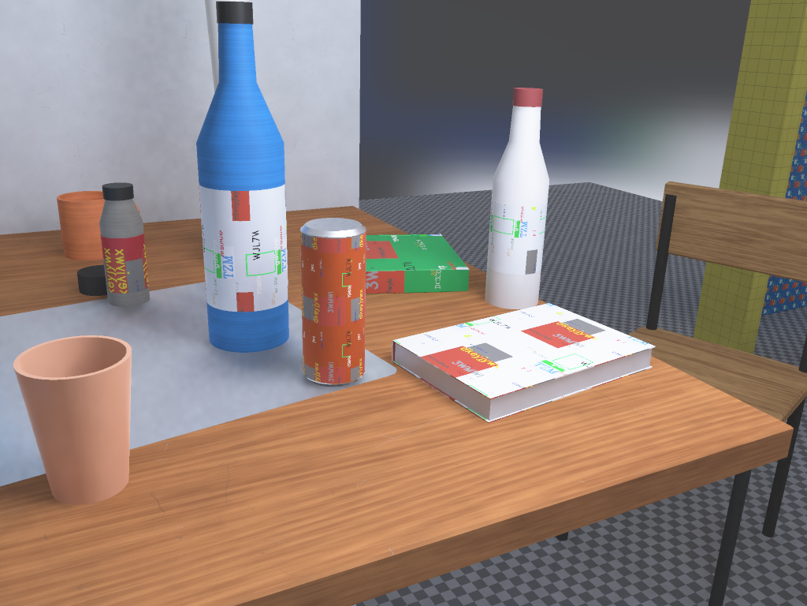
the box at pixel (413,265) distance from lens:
86.4 centimetres
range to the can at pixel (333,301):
59.3 centimetres
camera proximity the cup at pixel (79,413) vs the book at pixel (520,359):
the cup
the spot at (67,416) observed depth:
43.2 centimetres
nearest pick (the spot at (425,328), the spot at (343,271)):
the spot at (343,271)
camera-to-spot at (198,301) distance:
81.0 centimetres
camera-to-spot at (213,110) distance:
63.0 centimetres
